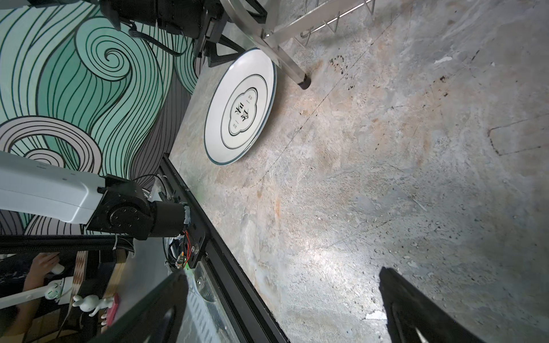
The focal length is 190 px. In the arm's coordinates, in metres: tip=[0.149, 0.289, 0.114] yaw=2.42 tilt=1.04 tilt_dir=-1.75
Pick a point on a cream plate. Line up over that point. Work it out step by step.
Cream plate: at (241, 104)
Where the gripper would land: (360, 265)
Gap right in the image ≈ -0.183 m
Gap up in the image ≈ 0.252 m
Image right, in the arm's axes = (cos(yaw), sin(yaw)) = (cos(2.42), sin(2.42)) = (-0.751, 0.661)
Image up, in the arm's axes = (-sin(yaw), cos(yaw)) = (-0.661, -0.751)
Move = gap right × image right + gap up × image up = -0.183 × (-0.751, 0.661) + 0.252 × (-0.661, -0.751) = (-0.029, -0.310) m
Target = tip + move = (0.149, 0.289) + (-0.029, -0.310) = (0.120, -0.021) m
Length of the move = √((-0.029)² + (-0.310)²) = 0.311 m
Lined up already (within 0.02 m)? 0.311 ≥ 0.02, so no
